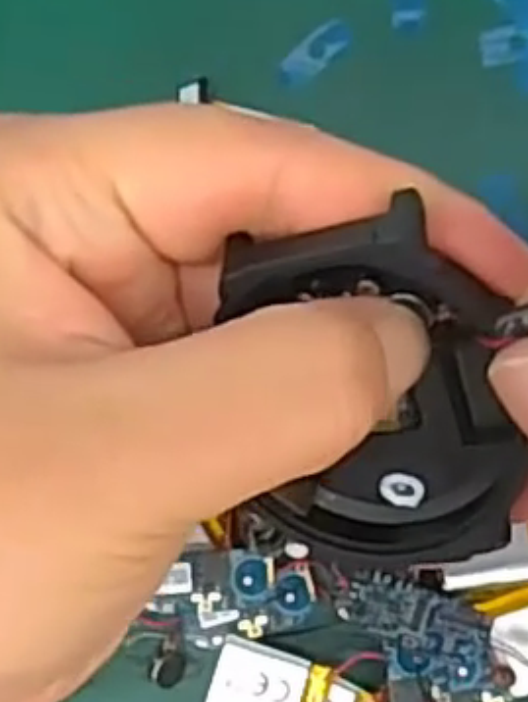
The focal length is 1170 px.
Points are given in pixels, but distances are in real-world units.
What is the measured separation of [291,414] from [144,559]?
1.03 inches

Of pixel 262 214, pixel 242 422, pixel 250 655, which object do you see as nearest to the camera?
pixel 242 422

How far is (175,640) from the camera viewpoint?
0.236 meters

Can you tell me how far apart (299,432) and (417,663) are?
10.7 cm

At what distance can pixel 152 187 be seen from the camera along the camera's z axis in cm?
16.0

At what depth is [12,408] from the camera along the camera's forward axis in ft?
0.474

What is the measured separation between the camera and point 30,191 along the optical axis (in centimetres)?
15.8

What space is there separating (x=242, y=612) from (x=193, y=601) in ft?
0.034

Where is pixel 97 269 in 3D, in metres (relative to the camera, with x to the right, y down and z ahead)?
(-0.023, -0.011, 0.161)

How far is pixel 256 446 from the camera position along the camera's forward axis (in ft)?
0.460

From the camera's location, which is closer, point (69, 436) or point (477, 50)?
point (69, 436)

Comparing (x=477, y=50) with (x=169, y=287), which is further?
(x=477, y=50)

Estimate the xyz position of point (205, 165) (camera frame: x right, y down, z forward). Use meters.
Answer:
(-0.008, -0.024, 0.160)

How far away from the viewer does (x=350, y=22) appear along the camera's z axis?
24.9 centimetres

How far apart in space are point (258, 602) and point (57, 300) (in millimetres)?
99

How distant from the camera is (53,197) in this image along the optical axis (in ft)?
0.520

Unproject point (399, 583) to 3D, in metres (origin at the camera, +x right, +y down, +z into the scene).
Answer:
(0.026, 0.045, 0.228)

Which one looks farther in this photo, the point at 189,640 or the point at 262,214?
the point at 189,640

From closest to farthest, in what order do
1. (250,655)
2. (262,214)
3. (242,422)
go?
(242,422) → (262,214) → (250,655)

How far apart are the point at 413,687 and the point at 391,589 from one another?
0.021 meters

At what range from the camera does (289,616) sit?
23.5 cm

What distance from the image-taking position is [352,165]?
16.0 centimetres
